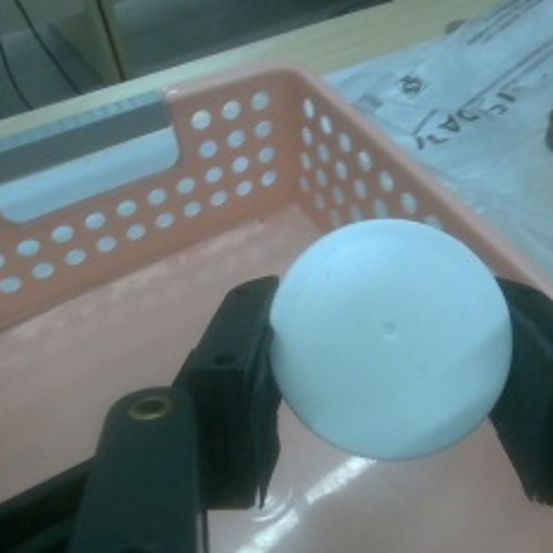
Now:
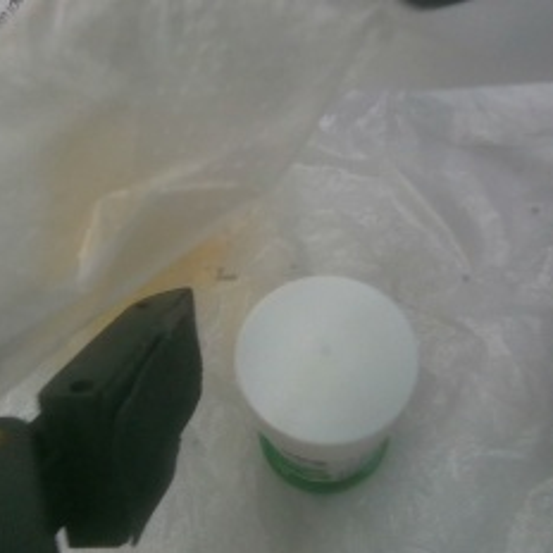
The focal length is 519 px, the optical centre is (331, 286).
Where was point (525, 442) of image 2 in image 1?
out of view
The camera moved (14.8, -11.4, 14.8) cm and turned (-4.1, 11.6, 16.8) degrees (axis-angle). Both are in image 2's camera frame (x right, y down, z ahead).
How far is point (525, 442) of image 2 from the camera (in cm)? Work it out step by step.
In image 1: out of view, so can't triangulate
Depth: about 15.9 cm
